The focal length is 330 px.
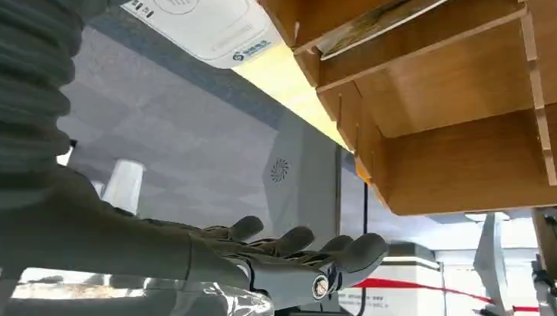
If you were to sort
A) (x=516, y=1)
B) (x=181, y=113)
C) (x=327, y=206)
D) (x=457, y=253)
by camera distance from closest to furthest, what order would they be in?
(x=516, y=1)
(x=327, y=206)
(x=181, y=113)
(x=457, y=253)

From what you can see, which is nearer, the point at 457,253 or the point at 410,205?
the point at 410,205

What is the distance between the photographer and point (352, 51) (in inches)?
7.04

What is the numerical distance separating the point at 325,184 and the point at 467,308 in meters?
4.946

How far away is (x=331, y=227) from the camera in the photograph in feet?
3.942

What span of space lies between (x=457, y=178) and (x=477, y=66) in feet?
0.234

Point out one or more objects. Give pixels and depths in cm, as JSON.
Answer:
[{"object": "white printed card", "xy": [209, 20], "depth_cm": 22.8}]

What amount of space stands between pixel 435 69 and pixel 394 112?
43mm

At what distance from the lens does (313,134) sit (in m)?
1.242

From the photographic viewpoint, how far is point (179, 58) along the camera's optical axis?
143.0 cm

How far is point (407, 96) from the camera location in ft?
0.734

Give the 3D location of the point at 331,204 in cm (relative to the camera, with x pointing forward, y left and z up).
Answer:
(123.1, -20.0, -17.7)

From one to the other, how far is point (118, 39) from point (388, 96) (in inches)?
55.06

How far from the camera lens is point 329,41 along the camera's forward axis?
187 mm

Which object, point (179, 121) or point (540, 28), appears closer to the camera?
point (540, 28)

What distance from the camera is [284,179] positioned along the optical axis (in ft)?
3.834

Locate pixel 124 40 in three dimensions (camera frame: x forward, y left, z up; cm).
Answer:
(134.9, 62.0, 47.4)

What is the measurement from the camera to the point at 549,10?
162 mm
